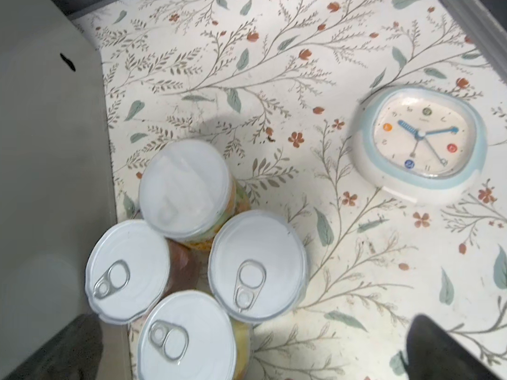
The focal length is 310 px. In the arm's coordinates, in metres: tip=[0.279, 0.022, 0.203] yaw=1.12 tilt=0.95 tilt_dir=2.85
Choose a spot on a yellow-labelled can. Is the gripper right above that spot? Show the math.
Yellow-labelled can: pixel (187, 353)
Spot straight below the gripper: (300, 325)
Error right in the image ≈ -0.076 m
Error up in the image ≈ -0.015 m
Image right, in the arm's axes = (cos(yaw), sin(yaw)) = (cos(1.12), sin(1.12)) = (0.436, 0.900)
Image up, in the arm's axes = (-sin(yaw), cos(yaw)) = (-0.900, 0.436)
Move = error right × image right + error up × image up = -0.076 × (0.436, 0.900) + (-0.015) × (-0.900, 0.436) = (-0.020, -0.075) m
Target = tip + move = (0.279, 0.022) + (-0.020, -0.075) = (0.259, -0.053) m
Length of the move = √((-0.020)² + (-0.075)²) = 0.078 m
Lined up (within 0.02 m)? 0.078 ≥ 0.02, so no
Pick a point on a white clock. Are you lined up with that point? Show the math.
White clock: pixel (419, 143)
Spot straight below the gripper: (300, 325)
Error right in the image ≈ 0.115 m
Error up in the image ≈ 0.134 m
Image right, in the arm's axes = (cos(yaw), sin(yaw)) = (cos(1.12), sin(1.12)) = (0.436, 0.900)
Image up, in the arm's axes = (-sin(yaw), cos(yaw)) = (-0.900, 0.436)
Move = error right × image right + error up × image up = 0.115 × (0.436, 0.900) + 0.134 × (-0.900, 0.436) = (-0.070, 0.162) m
Target = tip + move = (0.279, 0.022) + (-0.070, 0.162) = (0.209, 0.184) m
Length of the move = √((-0.070)² + 0.162²) = 0.176 m
Lined up (within 0.02 m)? 0.176 ≥ 0.02, so no
